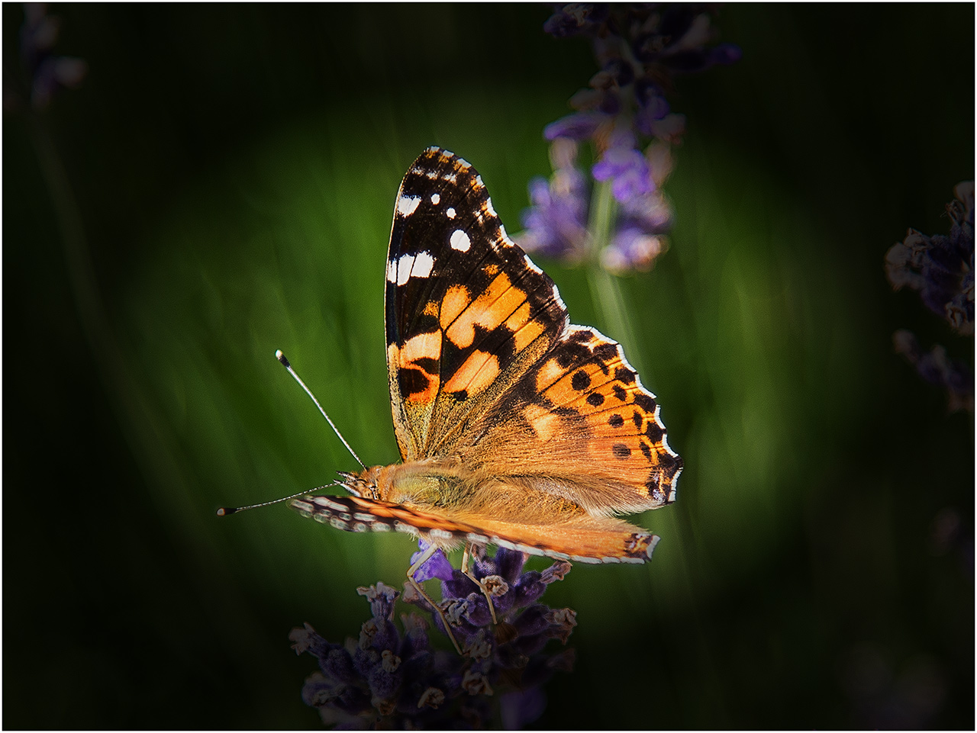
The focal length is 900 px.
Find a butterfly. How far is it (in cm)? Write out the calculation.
Pixel: (501, 397)
Endpoints: (407, 171), (568, 557)
Size in the image = sqrt((568 - 407)^2 + (557 - 171)^2) = 418 px
Real size ≈ 4.4 cm
Distance from the camera = focal length * real size / size in the image = 900 * 4.4 / 418 = 9.5 cm
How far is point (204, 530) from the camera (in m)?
0.125
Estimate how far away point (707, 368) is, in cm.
12.8
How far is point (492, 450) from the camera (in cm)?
9.7
